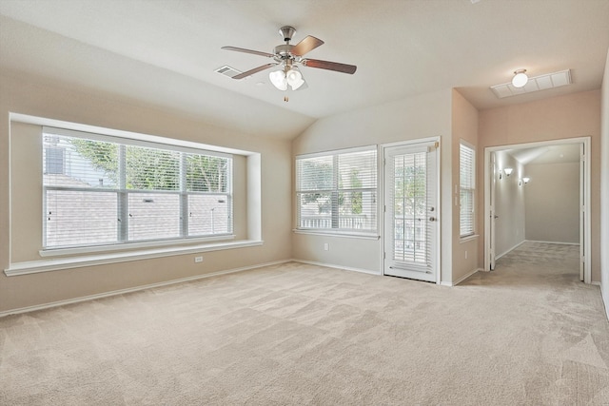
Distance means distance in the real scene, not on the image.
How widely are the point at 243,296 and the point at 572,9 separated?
14.3 feet

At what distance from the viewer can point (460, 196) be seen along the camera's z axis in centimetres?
491

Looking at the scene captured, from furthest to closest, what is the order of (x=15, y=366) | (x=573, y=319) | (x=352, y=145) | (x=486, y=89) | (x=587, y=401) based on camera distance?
1. (x=352, y=145)
2. (x=486, y=89)
3. (x=573, y=319)
4. (x=15, y=366)
5. (x=587, y=401)

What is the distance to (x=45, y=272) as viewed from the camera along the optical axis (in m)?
3.61

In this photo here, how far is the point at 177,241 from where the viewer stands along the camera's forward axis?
5203 mm

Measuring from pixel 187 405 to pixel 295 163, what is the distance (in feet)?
16.9

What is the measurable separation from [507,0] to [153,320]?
4.29 metres

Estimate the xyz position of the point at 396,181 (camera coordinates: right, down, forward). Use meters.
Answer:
(1.48, -0.35, 5.15)

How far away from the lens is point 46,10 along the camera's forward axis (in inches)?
106

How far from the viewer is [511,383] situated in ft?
6.85

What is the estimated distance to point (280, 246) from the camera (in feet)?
21.0

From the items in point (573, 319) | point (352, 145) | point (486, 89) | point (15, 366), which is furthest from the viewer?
point (352, 145)

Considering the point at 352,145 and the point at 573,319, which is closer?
the point at 573,319

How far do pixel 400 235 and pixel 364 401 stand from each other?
11.4 ft

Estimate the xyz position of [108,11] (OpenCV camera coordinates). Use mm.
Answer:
(-1655, -1619, 2703)

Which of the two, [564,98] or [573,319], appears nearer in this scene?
[573,319]

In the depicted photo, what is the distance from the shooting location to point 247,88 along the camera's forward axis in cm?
455

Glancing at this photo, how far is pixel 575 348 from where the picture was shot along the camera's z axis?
2576mm

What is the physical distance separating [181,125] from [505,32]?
4.25 m

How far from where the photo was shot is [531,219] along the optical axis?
988 cm

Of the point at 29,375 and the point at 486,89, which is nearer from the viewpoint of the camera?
the point at 29,375

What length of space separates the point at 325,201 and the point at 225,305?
3.03 meters

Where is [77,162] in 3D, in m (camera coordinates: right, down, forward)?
(-2.98, -0.54, 4.19)
